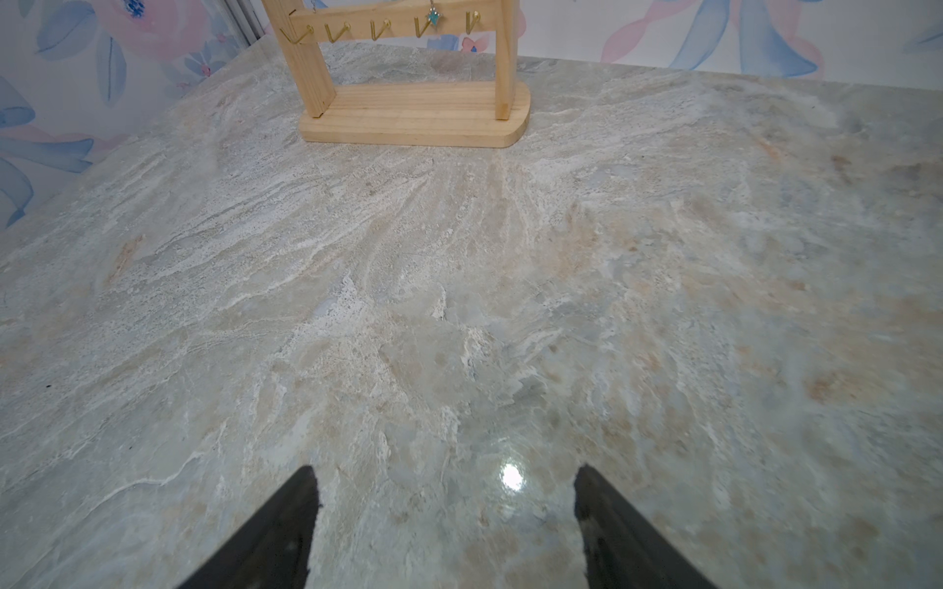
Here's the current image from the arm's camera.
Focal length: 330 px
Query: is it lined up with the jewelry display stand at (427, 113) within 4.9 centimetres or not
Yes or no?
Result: No.
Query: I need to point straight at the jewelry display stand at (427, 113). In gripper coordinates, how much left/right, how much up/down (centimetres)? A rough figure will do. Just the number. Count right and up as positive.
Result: [-3, 9]
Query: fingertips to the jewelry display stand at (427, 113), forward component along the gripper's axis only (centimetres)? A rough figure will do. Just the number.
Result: 33
